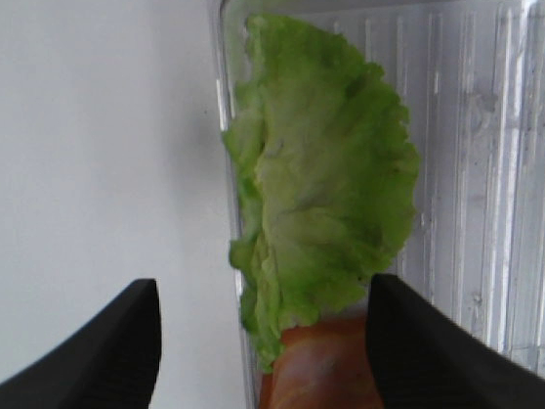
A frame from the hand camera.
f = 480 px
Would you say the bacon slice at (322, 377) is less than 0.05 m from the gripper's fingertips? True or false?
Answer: false
